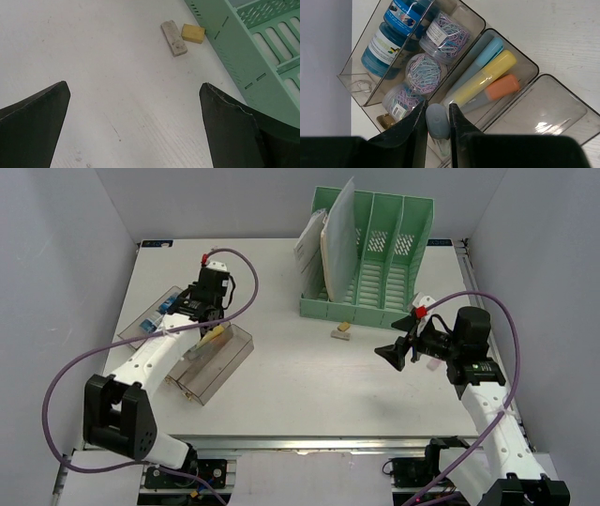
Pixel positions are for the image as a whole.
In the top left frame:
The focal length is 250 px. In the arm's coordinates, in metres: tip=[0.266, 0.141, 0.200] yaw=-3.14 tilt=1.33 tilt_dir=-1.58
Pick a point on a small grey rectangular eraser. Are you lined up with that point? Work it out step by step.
Small grey rectangular eraser: at (173, 38)
Where the gripper would land if lowered straight down: (134, 135)
Gap right in the picture ≈ 0.053 m
Gap up in the picture ≈ 0.135 m
Picture right, in the arm's axes = (cos(yaw), sin(yaw)) = (cos(-3.14), sin(-3.14)) = (-1.000, -0.002)
Picture up, in the arm's axes = (-sin(yaw), cos(yaw)) = (0.002, -1.000)
Move = gap right · picture right + gap up · picture up = 0.053 · (-1.000, -0.002) + 0.135 · (0.002, -1.000) = (-0.053, -0.135) m
Goal = tip + move = (0.266, 0.141) + (-0.053, -0.135) = (0.213, 0.006) m
Length of the move = √((-0.053)² + (-0.135)²) = 0.145 m
Lined up (within 0.02 m)? 0.145 ≥ 0.02, so no
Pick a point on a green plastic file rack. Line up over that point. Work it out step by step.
Green plastic file rack: at (271, 32)
Where the gripper would land if lowered straight down: (134, 135)
Gap right in the picture ≈ 0.206 m
Gap up in the picture ≈ 0.152 m
Picture right, in the arm's axes = (cos(yaw), sin(yaw)) = (cos(-3.14), sin(-3.14)) = (-1.000, -0.002)
Picture up, in the arm's axes = (-sin(yaw), cos(yaw)) = (0.002, -1.000)
Move = gap right · picture right + gap up · picture up = 0.206 · (-1.000, -0.002) + 0.152 · (0.002, -1.000) = (-0.206, -0.152) m
Goal = tip + move = (0.266, 0.141) + (-0.206, -0.152) = (0.060, -0.011) m
Length of the move = √((-0.206)² + (-0.152)²) = 0.256 m
Lined up before the move (within 0.02 m)? 0.256 ≥ 0.02, so no
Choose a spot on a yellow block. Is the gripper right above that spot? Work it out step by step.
Yellow block: at (193, 34)
Where the gripper would land if lowered straight down: (134, 135)
Gap right in the picture ≈ 0.082 m
Gap up in the picture ≈ 0.141 m
Picture right, in the arm's axes = (cos(yaw), sin(yaw)) = (cos(-3.14), sin(-3.14)) = (-1.000, -0.002)
Picture up, in the arm's axes = (-sin(yaw), cos(yaw)) = (0.002, -1.000)
Move = gap right · picture right + gap up · picture up = 0.082 · (-1.000, -0.002) + 0.141 · (0.002, -1.000) = (-0.082, -0.141) m
Goal = tip + move = (0.266, 0.141) + (-0.082, -0.141) = (0.184, 0.000) m
Length of the move = √((-0.082)² + (-0.141)²) = 0.163 m
Lined up (within 0.02 m)? 0.163 ≥ 0.02, so no
